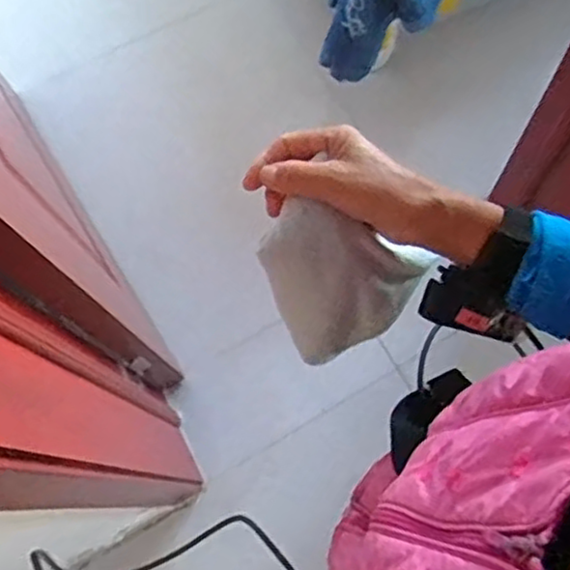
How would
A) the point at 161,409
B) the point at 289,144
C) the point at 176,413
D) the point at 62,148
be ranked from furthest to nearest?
the point at 62,148
the point at 176,413
the point at 161,409
the point at 289,144

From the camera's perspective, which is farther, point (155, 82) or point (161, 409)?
point (155, 82)

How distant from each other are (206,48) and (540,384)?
150.5 centimetres

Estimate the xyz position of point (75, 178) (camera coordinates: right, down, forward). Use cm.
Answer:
(-48.7, -25.1, 168.4)

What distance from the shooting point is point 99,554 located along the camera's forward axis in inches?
51.50

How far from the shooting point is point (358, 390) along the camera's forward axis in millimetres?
1438

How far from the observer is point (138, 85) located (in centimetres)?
167.9

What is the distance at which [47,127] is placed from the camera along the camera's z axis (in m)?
1.66

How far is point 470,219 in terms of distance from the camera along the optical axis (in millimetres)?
458

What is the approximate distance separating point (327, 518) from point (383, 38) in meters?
1.00

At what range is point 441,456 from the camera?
0.35 m

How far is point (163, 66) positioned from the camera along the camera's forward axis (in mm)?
1674

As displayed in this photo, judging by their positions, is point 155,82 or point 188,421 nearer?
point 188,421

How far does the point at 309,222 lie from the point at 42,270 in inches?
15.40

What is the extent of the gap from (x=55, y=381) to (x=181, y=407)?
65.9cm

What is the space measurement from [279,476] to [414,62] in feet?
3.09

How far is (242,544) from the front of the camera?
1.33m

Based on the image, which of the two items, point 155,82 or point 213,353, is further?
point 155,82

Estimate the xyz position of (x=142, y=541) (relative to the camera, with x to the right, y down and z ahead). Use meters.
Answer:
(-0.266, 0.483, 1.360)

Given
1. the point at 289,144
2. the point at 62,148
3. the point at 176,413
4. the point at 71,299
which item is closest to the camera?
the point at 289,144

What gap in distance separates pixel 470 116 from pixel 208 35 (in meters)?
0.65

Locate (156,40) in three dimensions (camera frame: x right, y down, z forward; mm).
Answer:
(-298, -570, 1652)

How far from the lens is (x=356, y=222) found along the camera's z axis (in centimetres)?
49.0
